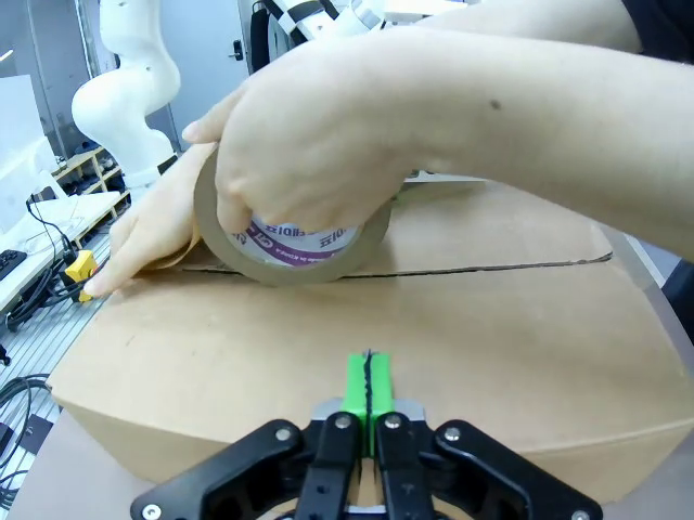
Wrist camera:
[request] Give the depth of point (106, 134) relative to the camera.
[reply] 21.0 in
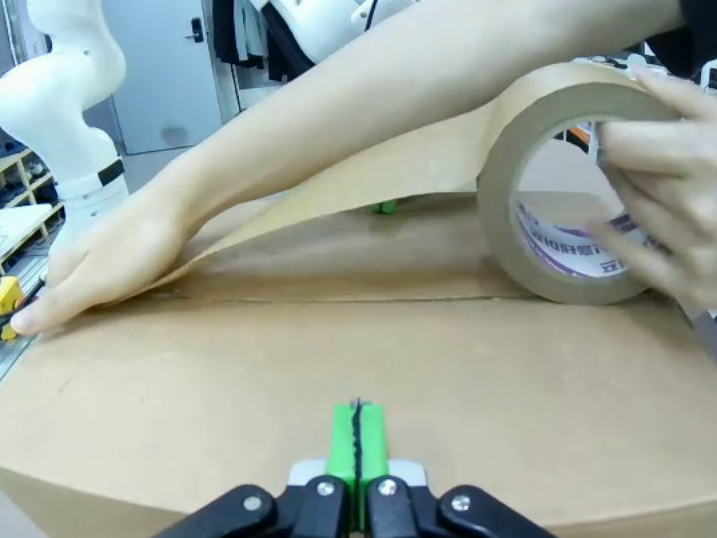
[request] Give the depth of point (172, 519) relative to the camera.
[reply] 5.3 in
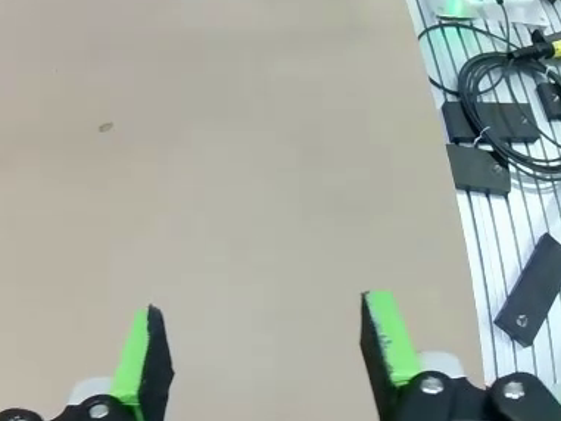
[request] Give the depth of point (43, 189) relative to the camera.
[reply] 19.0 in
